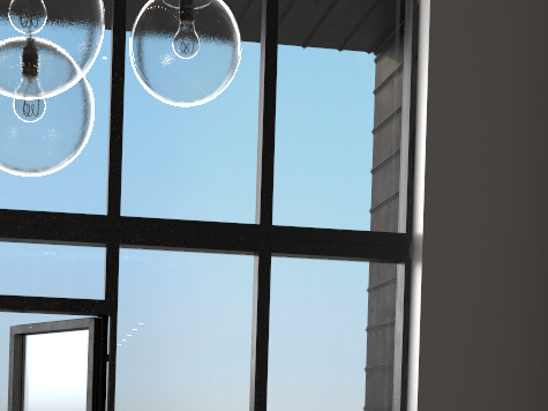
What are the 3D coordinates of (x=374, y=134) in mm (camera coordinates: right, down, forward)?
(573, -389, 6203)

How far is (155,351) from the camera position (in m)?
5.63

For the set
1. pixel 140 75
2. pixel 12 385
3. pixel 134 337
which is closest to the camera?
pixel 140 75

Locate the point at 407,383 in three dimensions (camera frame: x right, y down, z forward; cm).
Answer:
(77, 101, 581)

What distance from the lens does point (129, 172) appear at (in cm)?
581

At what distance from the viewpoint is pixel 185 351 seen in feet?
18.6

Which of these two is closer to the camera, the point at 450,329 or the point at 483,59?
the point at 450,329

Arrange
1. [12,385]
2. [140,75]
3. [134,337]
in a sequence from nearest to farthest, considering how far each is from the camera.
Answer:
1. [140,75]
2. [134,337]
3. [12,385]

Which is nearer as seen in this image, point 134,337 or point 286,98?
point 134,337

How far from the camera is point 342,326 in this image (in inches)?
233

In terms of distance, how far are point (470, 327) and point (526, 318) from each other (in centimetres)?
34

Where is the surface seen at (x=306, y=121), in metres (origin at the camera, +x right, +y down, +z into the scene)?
(0.18, -0.46, 6.12)

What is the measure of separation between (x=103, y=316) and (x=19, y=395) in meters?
0.90

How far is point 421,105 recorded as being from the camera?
20.0ft

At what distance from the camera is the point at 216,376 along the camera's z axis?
5.68 meters

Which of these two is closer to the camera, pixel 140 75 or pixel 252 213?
pixel 140 75

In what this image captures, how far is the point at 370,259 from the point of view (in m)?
5.95

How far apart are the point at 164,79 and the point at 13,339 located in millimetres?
4223

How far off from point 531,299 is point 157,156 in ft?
7.43

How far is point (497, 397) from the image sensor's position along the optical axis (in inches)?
227

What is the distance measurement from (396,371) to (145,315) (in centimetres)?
149

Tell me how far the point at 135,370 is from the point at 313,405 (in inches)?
41.3

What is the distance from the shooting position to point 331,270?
597 centimetres
